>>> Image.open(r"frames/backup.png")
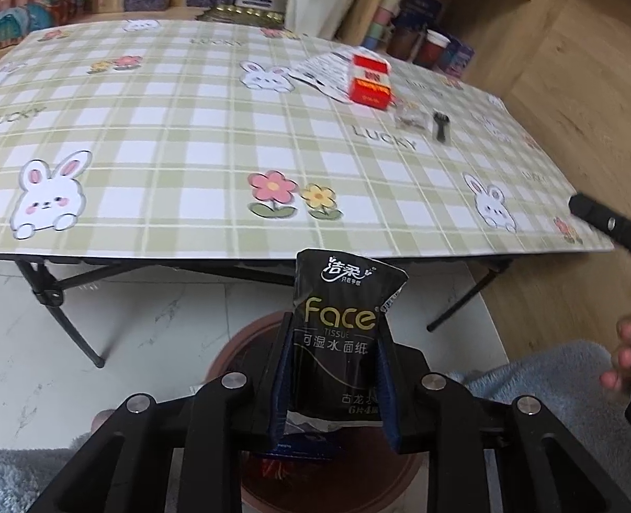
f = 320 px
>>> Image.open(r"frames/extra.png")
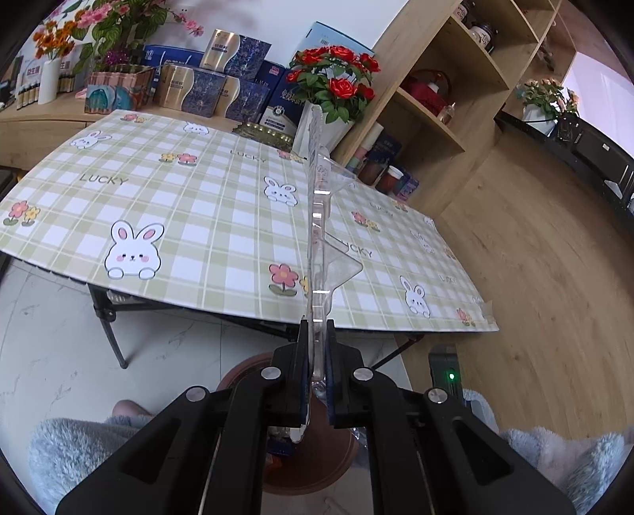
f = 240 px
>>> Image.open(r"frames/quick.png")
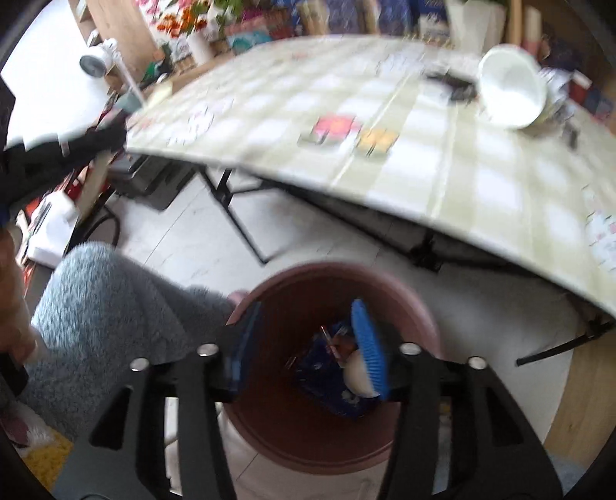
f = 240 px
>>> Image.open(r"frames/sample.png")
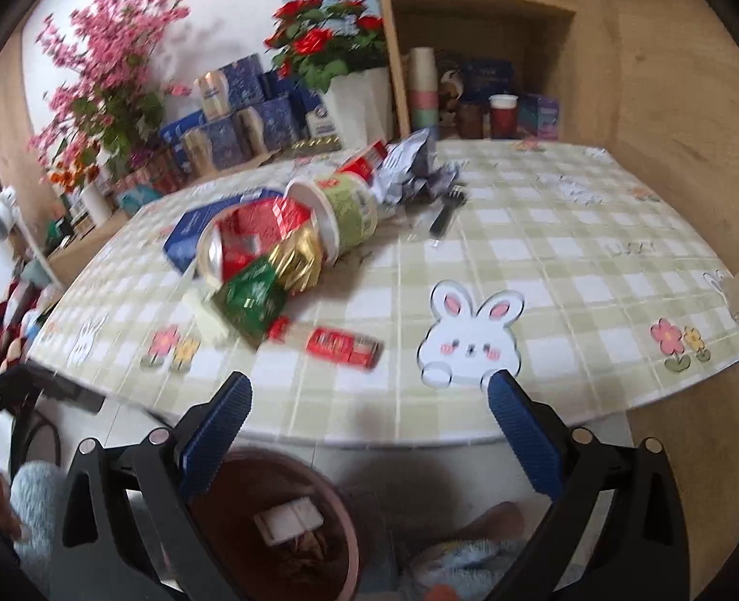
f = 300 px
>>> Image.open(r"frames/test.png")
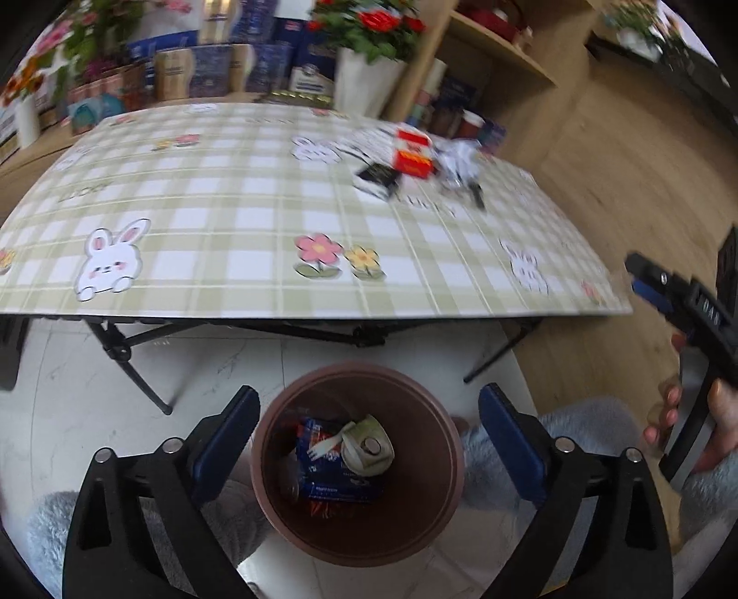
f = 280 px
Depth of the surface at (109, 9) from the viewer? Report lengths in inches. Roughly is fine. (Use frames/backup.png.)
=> Looks like 20 in.
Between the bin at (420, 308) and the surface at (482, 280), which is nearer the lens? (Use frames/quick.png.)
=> The bin at (420, 308), I think.
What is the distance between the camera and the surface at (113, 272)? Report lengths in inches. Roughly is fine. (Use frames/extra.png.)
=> I'd say 8 in.
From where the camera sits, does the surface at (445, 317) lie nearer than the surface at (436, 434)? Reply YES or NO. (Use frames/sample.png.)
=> NO.
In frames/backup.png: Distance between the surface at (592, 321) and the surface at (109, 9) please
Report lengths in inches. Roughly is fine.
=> 58 in
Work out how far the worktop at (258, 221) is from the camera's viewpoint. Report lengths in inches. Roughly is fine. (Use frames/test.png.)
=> That's 10 in.
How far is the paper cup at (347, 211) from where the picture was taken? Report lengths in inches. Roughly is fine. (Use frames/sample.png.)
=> Approximately 9 in.
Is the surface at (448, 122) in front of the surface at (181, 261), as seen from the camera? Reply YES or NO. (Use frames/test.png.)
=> NO.
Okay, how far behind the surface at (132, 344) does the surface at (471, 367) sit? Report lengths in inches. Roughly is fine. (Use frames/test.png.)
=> Approximately 22 in.
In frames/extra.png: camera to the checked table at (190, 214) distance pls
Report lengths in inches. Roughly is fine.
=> That's 12 in.
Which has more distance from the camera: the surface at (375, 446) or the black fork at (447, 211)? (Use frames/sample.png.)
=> The black fork at (447, 211) is deeper.
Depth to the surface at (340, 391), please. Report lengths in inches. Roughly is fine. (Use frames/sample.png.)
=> 7 in or so.
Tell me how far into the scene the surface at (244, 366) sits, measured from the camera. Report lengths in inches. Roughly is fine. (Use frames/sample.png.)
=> About 8 in.
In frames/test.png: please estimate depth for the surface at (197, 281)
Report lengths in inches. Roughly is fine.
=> 7 in or so.
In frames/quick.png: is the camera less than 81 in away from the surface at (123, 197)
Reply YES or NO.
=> YES.
